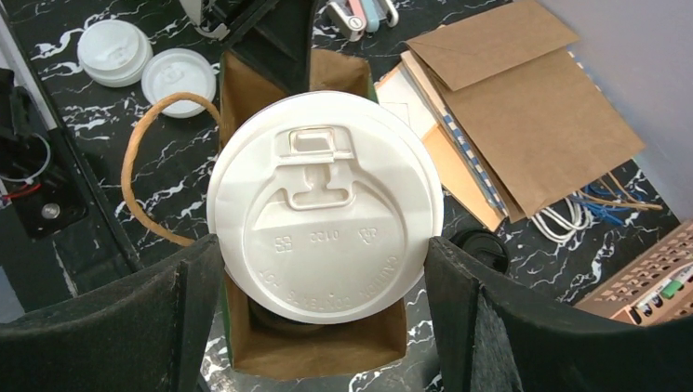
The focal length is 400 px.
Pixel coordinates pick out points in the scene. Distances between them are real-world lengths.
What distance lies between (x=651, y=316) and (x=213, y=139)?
66.5 centimetres

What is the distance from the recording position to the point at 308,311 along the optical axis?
5.93 inches

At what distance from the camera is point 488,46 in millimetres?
598

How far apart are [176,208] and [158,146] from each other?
3.51 inches

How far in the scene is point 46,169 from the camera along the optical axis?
49.0cm

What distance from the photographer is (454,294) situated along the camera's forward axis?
11.0 cm

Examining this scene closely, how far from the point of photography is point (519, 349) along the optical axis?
71 mm

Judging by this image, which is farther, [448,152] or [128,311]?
[448,152]

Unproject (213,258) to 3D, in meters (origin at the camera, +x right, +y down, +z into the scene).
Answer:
(-0.044, 0.021, 0.134)

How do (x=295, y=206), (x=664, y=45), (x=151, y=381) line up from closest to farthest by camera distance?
(x=151, y=381) < (x=295, y=206) < (x=664, y=45)

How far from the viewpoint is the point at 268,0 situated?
23.8 centimetres

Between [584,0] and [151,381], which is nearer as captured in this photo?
[151,381]

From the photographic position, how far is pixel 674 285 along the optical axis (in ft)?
1.924

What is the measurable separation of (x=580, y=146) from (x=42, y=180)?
72.2 centimetres

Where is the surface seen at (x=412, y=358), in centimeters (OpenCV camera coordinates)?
(8.5, 20.8, 51.6)

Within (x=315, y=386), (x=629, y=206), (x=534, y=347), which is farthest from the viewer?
(x=629, y=206)

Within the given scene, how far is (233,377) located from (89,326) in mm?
464

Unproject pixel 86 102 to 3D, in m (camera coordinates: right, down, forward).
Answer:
(-0.346, -0.125, 0.530)

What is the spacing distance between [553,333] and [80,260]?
558 millimetres

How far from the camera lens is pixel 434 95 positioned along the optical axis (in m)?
0.577

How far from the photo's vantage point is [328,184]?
0.138 meters

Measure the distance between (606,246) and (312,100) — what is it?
620 millimetres

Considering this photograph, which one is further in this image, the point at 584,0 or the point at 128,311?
the point at 584,0
